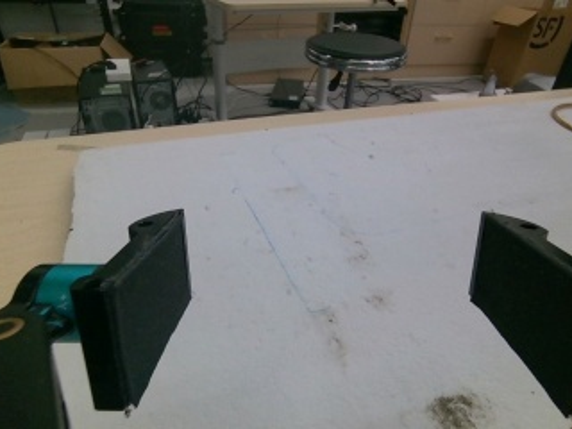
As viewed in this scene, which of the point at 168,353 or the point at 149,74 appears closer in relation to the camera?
the point at 168,353

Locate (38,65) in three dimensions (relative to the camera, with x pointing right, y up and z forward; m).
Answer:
(-1.335, 0.806, 2.104)

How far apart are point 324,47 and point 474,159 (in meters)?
0.872

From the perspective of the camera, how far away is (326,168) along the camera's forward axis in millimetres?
376

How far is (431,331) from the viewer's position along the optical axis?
222 millimetres

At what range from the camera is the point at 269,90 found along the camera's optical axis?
260.3cm

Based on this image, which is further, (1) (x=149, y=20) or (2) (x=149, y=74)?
(1) (x=149, y=20)

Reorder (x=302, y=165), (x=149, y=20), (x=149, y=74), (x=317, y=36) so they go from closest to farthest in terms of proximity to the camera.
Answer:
(x=302, y=165) < (x=317, y=36) < (x=149, y=74) < (x=149, y=20)

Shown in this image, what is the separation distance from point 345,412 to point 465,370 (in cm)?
7.0

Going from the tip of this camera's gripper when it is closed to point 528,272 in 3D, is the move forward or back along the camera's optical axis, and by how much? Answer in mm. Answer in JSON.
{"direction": "back", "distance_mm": 32}

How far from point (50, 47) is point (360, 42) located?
6.012ft

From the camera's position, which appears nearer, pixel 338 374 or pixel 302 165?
pixel 338 374

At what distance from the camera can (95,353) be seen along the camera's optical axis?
67mm

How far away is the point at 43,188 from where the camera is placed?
366 millimetres

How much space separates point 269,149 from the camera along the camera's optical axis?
40.7 cm

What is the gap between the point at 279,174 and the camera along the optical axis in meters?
0.364

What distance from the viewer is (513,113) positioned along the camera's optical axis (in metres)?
0.525

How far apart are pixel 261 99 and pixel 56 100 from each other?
1.199 meters

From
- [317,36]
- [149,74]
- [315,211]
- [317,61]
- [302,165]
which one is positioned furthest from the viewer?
[149,74]

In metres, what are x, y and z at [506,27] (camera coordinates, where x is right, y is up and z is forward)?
(1.588, 1.344, 2.737)

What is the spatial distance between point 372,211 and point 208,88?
246.9 cm

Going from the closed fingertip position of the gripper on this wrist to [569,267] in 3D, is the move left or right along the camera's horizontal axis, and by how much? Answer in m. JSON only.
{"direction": "right", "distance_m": 0.041}

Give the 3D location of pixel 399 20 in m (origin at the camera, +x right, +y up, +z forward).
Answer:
(0.818, 1.397, 2.765)

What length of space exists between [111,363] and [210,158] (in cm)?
33.1

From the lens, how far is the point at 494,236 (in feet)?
0.309

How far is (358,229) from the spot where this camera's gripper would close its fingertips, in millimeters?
191

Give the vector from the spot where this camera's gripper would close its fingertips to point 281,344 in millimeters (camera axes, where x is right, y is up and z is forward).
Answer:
(-14, -63, 99)
